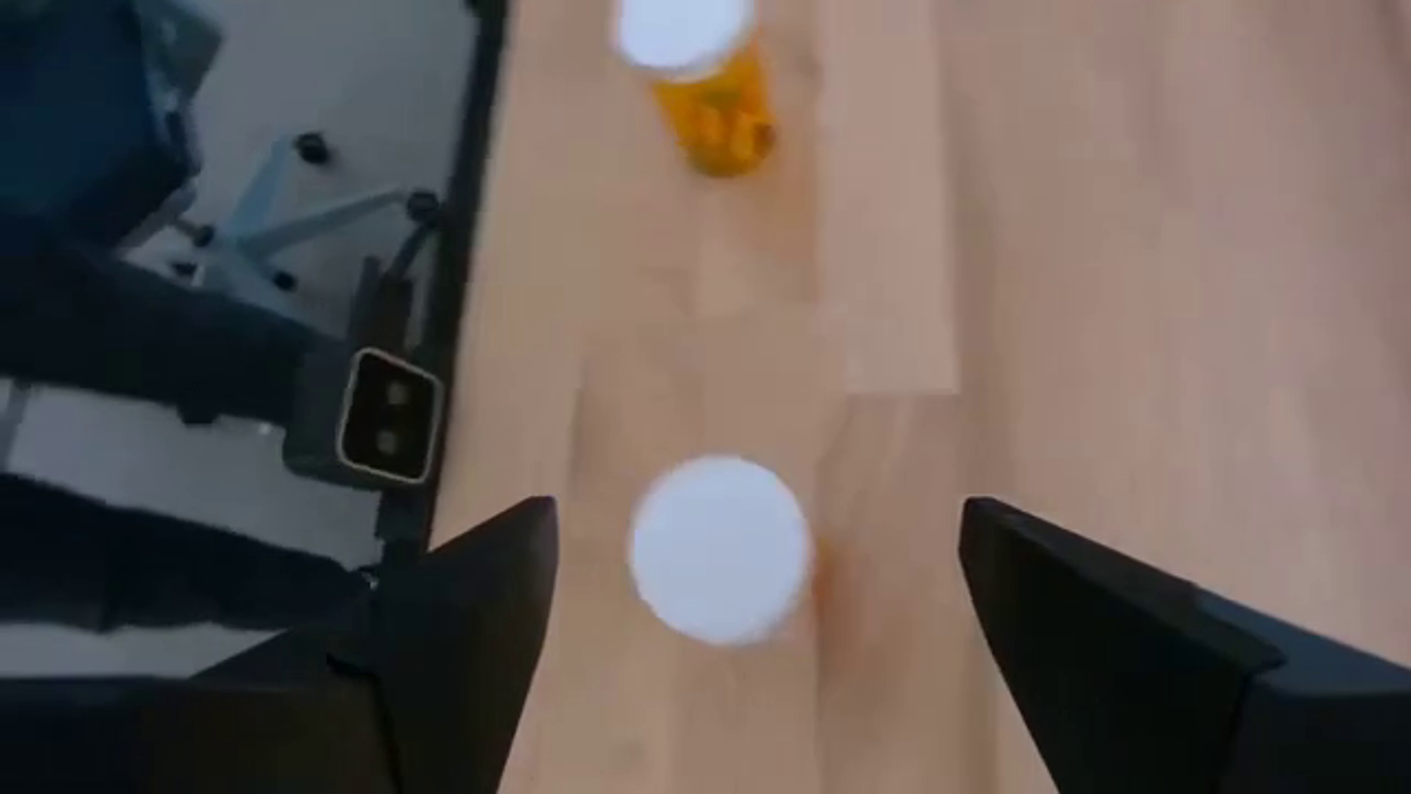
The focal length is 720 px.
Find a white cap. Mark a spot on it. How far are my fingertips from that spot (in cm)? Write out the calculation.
Where the fingertips would meet: pixel (767, 523), depth: about 10.9 cm
White cap: pixel (722, 548), depth: about 17.3 cm
Forward = object depth - fingertip depth = 17.3 - 10.9 = 6.4 cm
Right of the fingertips: about -0.5 cm
Down from the fingertips: about 1.7 cm
Straight-line distance = sqrt(forward^2 + right^2 + down^2) = sqrt(6.4^2 + (-0.5)^2 + 1.7^2) = 6.6 cm
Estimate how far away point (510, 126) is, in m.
0.325
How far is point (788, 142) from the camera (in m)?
0.280
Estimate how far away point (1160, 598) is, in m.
0.071
